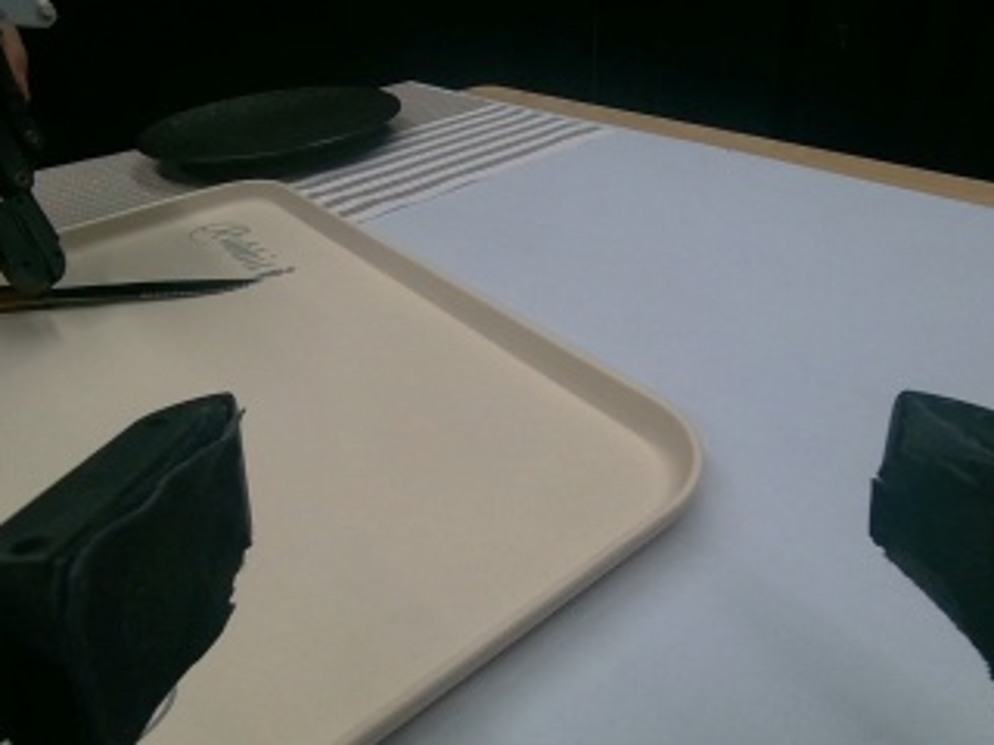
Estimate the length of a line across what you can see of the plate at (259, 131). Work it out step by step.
Real size: about 20.1 cm
Edges: (141, 150), (399, 107)
Apparent size = sqrt((399 - 141)^2 + (150 - 107)^2) = 262 px
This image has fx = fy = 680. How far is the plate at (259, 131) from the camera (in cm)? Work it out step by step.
Distance = focal length * real size / apparent size = 680 * 20.1 / 262 = 52.2 cm
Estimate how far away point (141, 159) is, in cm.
55.3
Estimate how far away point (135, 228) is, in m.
0.410
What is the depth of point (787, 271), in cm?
31.7
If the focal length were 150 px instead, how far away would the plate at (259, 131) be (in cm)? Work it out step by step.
Distance = focal length * real size / apparent size = 150 * 20.1 / 262 = 11.5 cm
